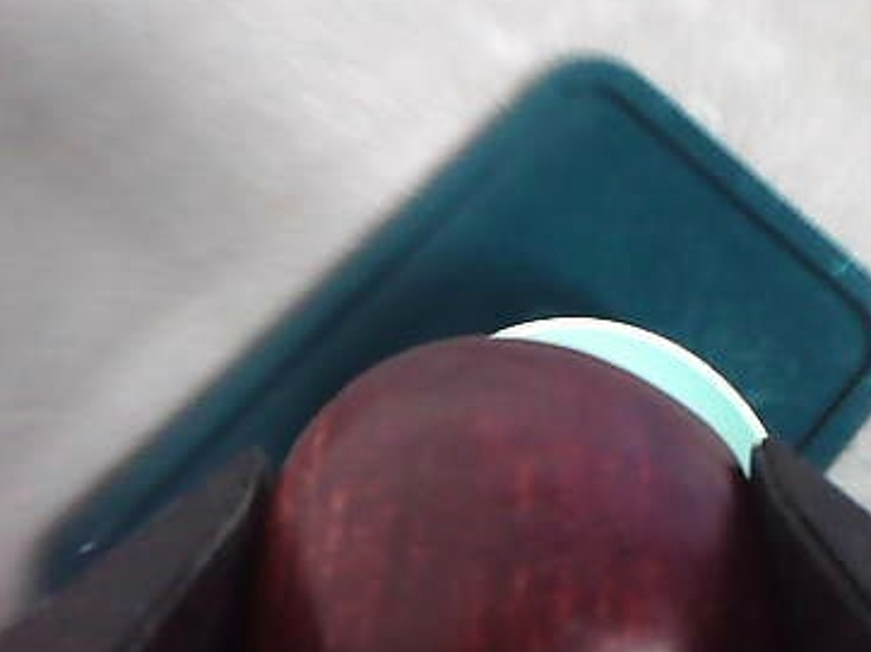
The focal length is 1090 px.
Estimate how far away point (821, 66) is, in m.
0.417
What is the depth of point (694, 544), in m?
0.096
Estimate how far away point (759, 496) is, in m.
0.111
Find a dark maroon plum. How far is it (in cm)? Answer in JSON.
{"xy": [523, 578], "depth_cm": 8.8}
